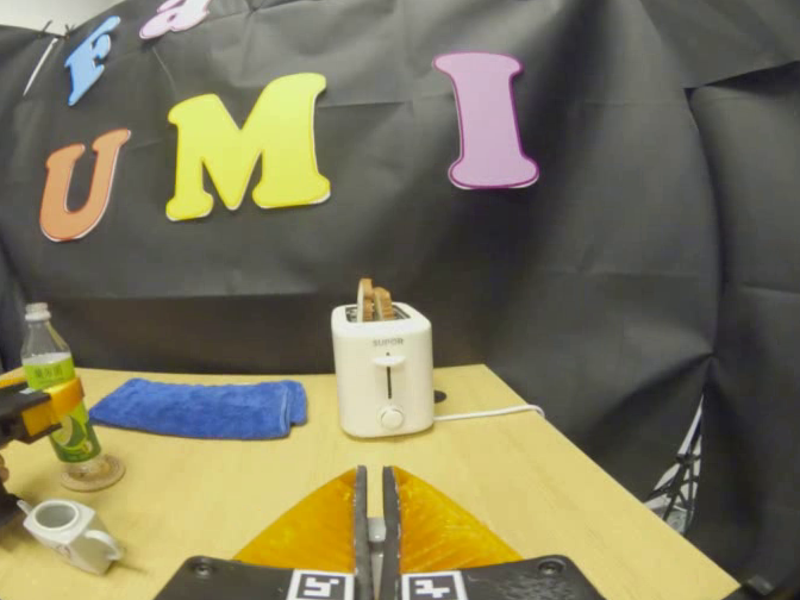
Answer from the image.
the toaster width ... 117 millimeters
